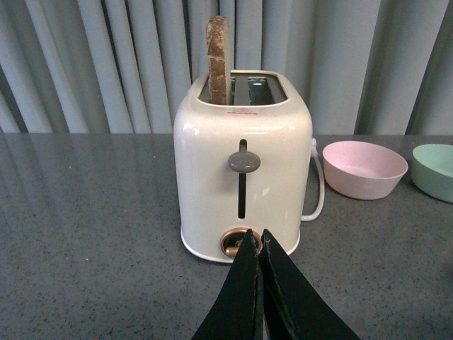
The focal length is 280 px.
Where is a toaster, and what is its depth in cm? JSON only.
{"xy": [243, 151], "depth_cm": 21.5}
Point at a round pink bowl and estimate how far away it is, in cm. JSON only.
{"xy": [364, 170], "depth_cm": 46.1}
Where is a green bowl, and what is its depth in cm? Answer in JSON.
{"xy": [433, 159], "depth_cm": 45.6}
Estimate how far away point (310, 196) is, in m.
0.405
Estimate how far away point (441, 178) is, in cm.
37.7
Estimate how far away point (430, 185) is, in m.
0.395
